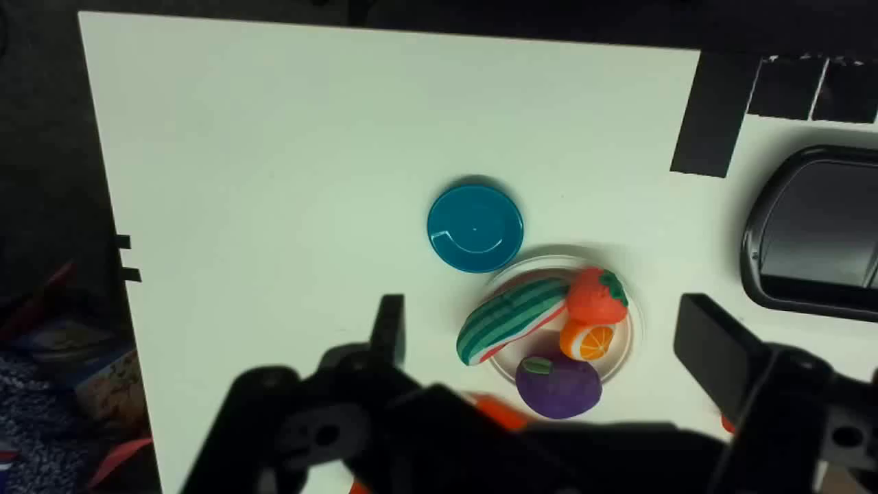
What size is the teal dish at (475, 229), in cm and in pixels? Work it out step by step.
Actual size ≈ 10.1 cm
Edge pixels: (426, 228), (523, 228)
Apparent size = 523 − 426 = 97 px
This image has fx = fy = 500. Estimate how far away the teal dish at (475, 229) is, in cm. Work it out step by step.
Distance from the camera = focal length × actual size ÷ apparent size = 500 × 10.1 ÷ 97 = 52.1 cm
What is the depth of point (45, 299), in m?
1.10
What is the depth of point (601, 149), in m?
0.48
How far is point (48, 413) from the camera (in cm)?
86.5
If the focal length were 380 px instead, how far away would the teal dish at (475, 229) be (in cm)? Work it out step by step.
Distance from the camera = focal length × actual size ÷ apparent size = 380 × 10.1 ÷ 97 = 39.6 cm
